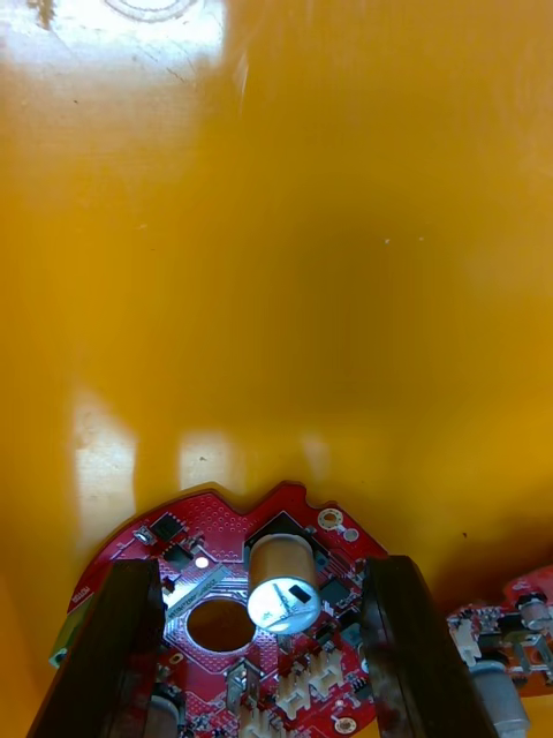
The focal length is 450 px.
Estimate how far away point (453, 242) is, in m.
0.087
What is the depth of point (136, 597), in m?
0.088
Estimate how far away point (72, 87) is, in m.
0.072
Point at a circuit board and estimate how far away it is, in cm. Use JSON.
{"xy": [202, 547], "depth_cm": 10.8}
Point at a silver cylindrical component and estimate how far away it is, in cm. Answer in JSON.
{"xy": [282, 580], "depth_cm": 9.2}
